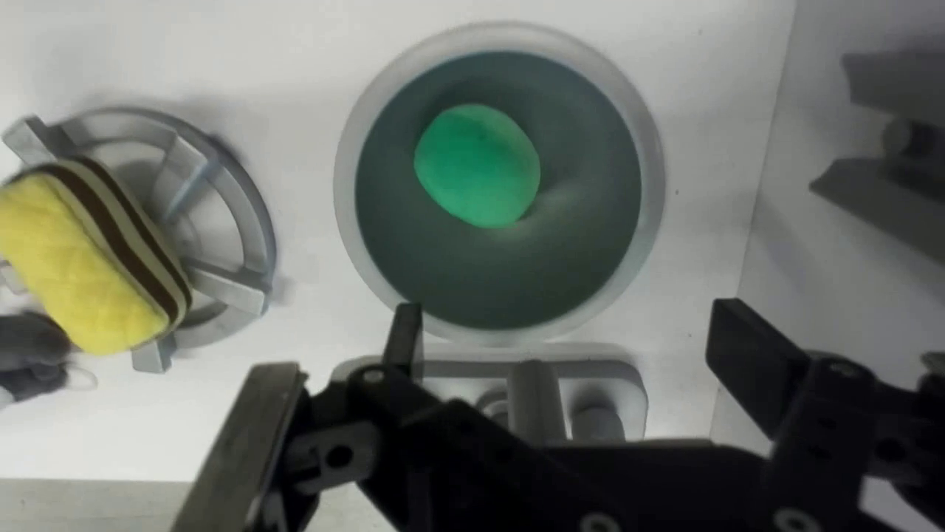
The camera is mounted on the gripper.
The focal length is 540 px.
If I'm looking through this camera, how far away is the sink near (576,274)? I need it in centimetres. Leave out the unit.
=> 28.3
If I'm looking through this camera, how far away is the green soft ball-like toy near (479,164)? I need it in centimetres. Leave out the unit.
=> 27.0
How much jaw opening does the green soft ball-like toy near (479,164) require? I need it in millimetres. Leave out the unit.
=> 66
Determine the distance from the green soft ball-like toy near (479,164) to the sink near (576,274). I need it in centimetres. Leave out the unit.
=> 7.6
